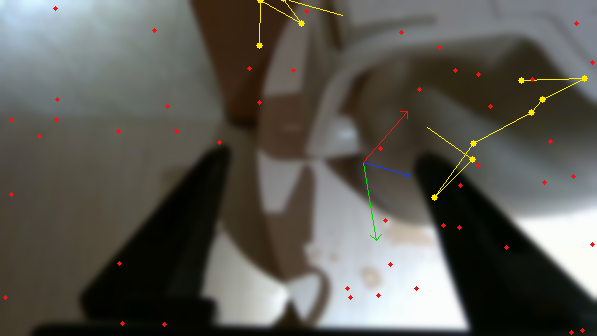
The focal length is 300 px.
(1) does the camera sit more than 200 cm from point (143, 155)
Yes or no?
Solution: no
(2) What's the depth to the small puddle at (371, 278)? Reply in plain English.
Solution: Somewhere near 25.2 cm.
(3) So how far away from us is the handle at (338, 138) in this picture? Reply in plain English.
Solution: Close to 19.8 cm.
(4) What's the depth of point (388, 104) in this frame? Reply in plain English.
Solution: It's 16.8 cm away.
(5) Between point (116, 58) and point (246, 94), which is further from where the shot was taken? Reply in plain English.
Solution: That's point (116, 58).
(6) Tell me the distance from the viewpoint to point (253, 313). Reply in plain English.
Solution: I'd estimate 96.4 cm.
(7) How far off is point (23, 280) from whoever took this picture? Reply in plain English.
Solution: Roughly 94.3 cm.
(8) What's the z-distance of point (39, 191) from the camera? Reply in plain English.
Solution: That's 100.3 cm.
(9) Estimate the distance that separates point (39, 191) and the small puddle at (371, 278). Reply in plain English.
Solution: approx 118.5 cm
